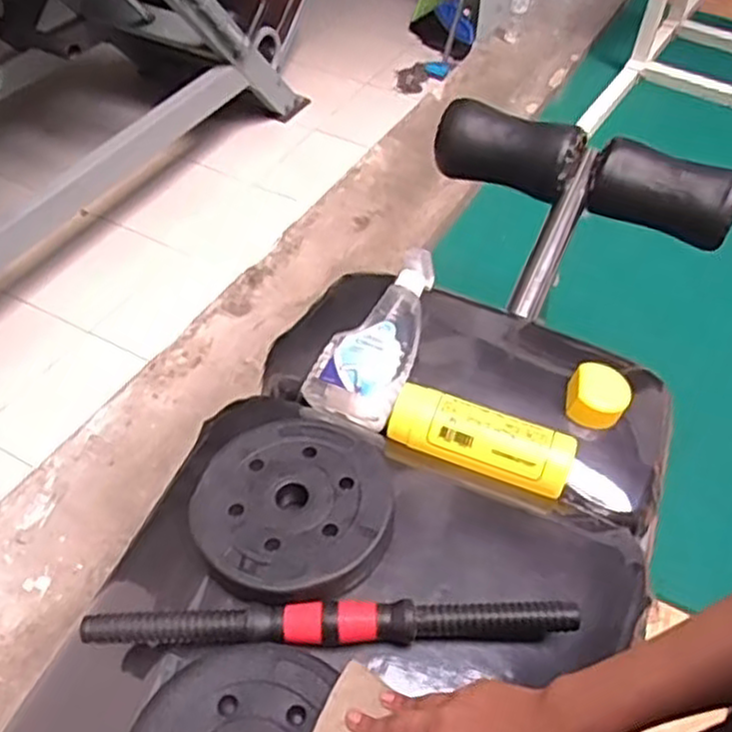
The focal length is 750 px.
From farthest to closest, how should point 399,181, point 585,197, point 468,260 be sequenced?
point 399,181, point 468,260, point 585,197

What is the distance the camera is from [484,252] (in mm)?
1735

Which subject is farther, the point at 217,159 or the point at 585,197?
the point at 217,159

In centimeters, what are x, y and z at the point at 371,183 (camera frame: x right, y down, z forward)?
(1.6, -48.2, 198.6)

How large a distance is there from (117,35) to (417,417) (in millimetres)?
2328

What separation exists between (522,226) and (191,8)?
1104mm

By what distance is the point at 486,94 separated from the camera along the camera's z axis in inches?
90.51

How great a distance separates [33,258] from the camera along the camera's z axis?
209.3 centimetres

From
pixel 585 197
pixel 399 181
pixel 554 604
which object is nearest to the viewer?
pixel 554 604

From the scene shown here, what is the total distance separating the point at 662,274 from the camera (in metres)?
1.816

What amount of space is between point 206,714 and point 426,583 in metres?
0.201

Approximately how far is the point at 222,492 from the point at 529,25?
7.072 ft

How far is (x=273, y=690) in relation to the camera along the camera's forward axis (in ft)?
1.806

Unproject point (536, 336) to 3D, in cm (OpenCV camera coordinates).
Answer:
(21.1, -3.7, 92.3)

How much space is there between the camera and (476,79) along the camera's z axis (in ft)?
7.523

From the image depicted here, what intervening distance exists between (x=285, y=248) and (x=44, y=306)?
728 millimetres

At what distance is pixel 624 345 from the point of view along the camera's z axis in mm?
1895

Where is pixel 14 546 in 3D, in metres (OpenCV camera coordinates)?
(-0.600, 0.309, 1.284)

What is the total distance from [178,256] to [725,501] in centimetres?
169.3

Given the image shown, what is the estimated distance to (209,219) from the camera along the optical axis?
7.395 ft

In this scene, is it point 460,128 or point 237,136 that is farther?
point 237,136

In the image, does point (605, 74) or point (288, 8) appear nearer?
point (605, 74)

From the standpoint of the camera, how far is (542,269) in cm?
107.2
